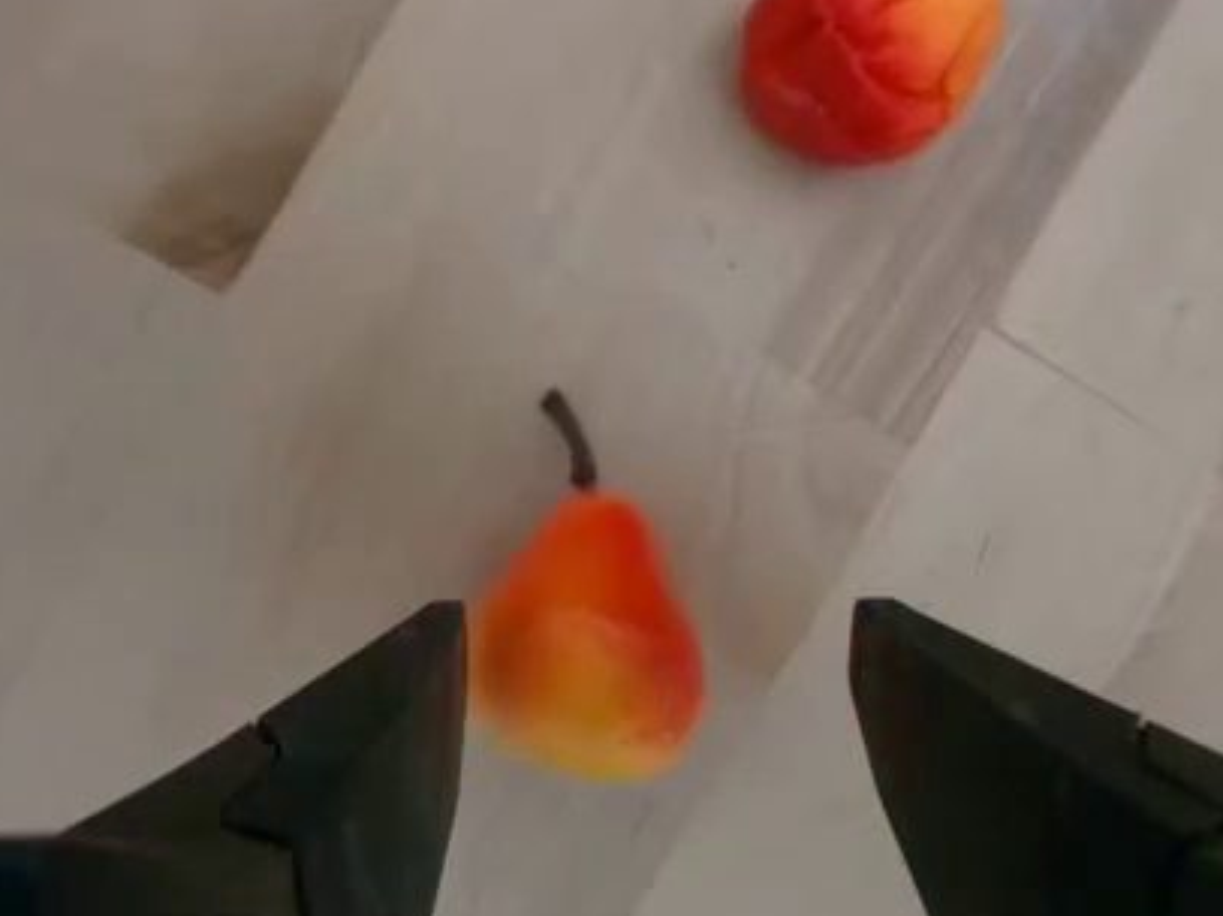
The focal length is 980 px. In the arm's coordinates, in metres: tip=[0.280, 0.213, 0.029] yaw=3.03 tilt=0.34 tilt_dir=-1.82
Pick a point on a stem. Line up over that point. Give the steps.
Stem: at (576, 450)
Spot straight below the gripper: (643, 623)
Error right in the picture ≈ -0.006 m
Error up in the picture ≈ 0.020 m
Picture right, in the arm's axes = (cos(yaw), sin(yaw)) = (cos(3.03), sin(3.03)) = (-0.994, 0.111)
Picture up, in the arm's axes = (-sin(yaw), cos(yaw)) = (-0.111, -0.994)
Move = error right × picture right + error up × picture up = -0.006 × (-0.994, 0.111) + 0.020 × (-0.111, -0.994) = (0.004, -0.021) m
Goal = tip + move = (0.280, 0.213) + (0.004, -0.021) = (0.284, 0.192) m
Length of the move = √(0.004² + (-0.021)²) = 0.021 m
Lined up before the move (within 0.02 m)? 0.021 ≥ 0.02, so no
